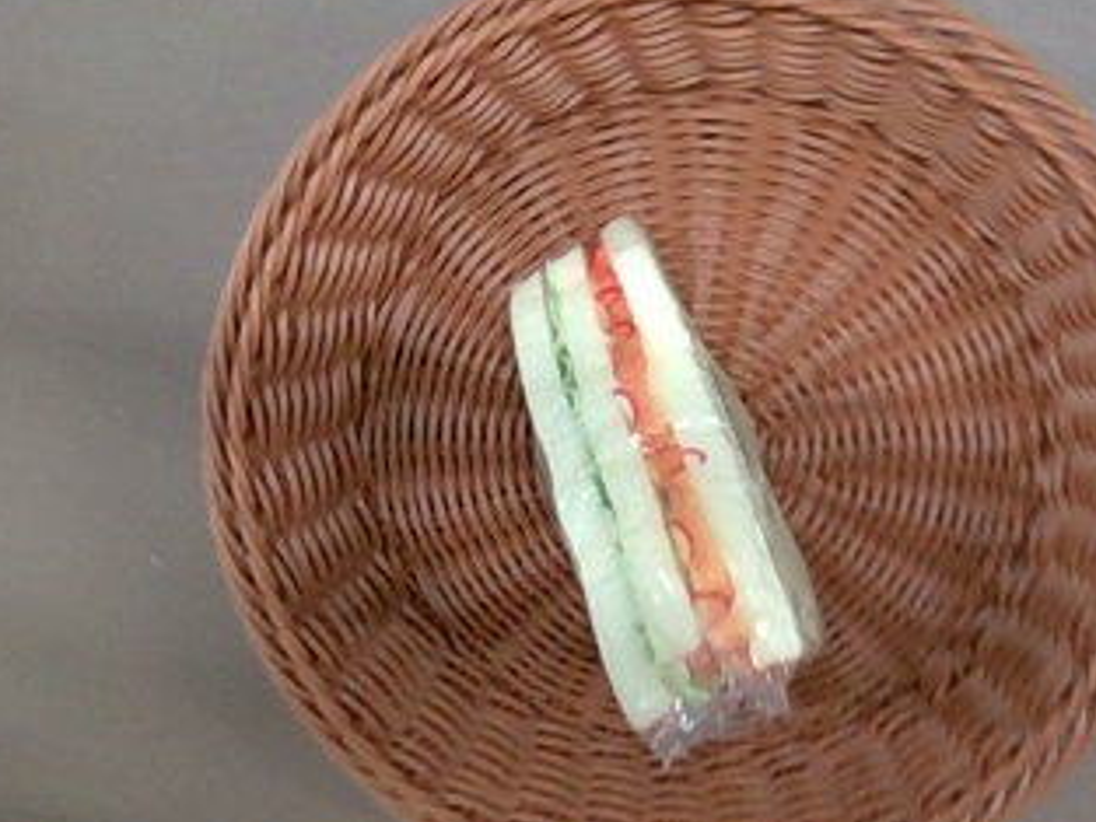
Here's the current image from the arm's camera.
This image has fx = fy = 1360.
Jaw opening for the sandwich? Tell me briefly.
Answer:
2.2 inches
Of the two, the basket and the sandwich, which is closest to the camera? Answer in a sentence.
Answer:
The sandwich is closer.
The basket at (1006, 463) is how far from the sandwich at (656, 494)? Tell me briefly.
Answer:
Close to 5.5 inches.
